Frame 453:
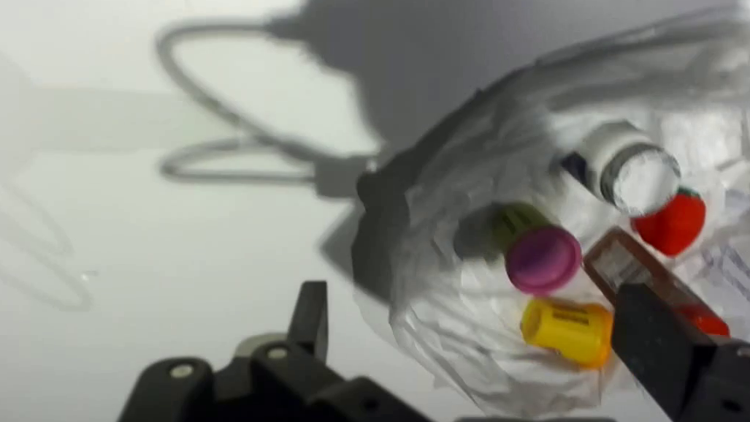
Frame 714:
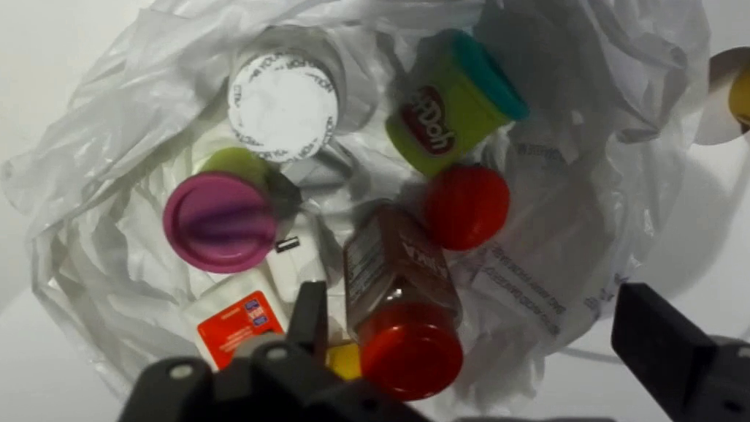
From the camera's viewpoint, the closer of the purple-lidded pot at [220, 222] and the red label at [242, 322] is the purple-lidded pot.
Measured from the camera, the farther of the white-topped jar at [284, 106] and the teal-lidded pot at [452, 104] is the teal-lidded pot.
